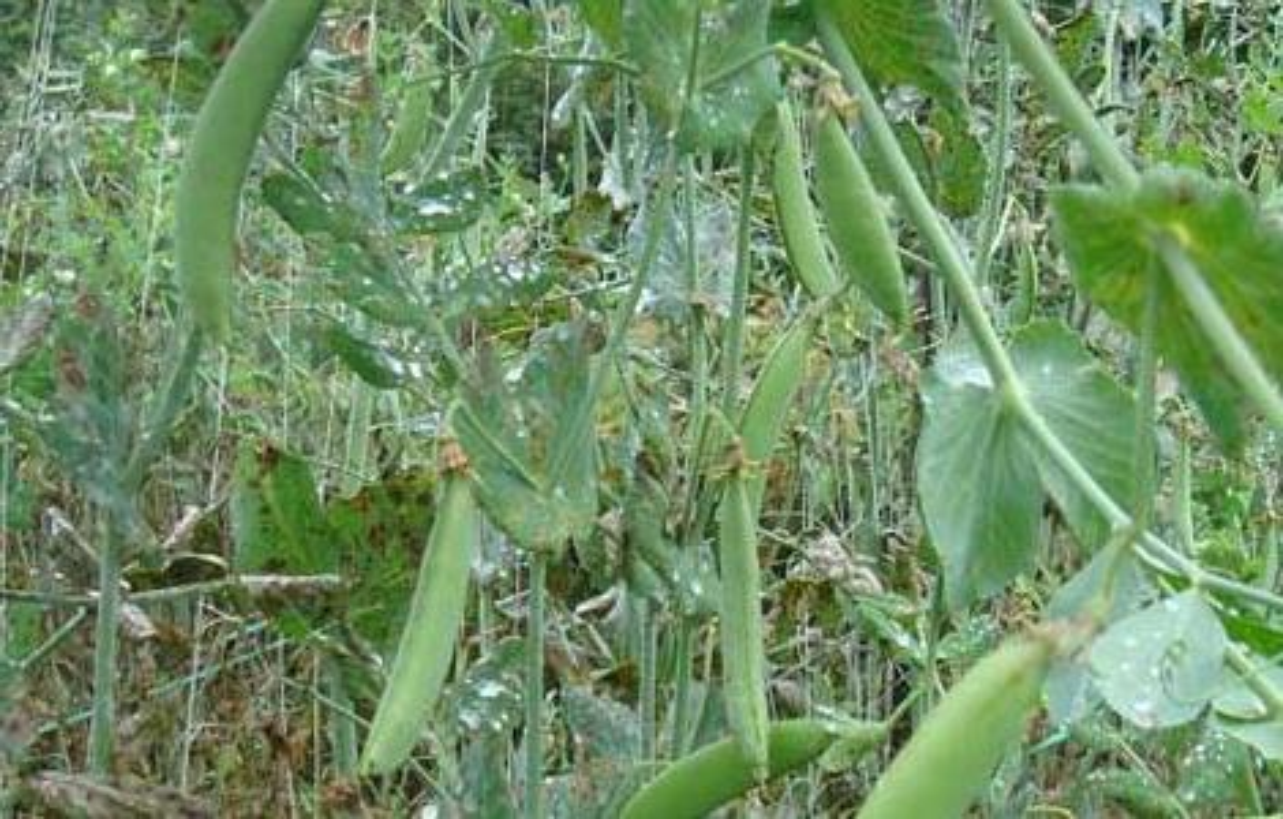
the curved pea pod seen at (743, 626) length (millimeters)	70
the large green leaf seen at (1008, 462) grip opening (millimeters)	50
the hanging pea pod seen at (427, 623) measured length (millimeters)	69
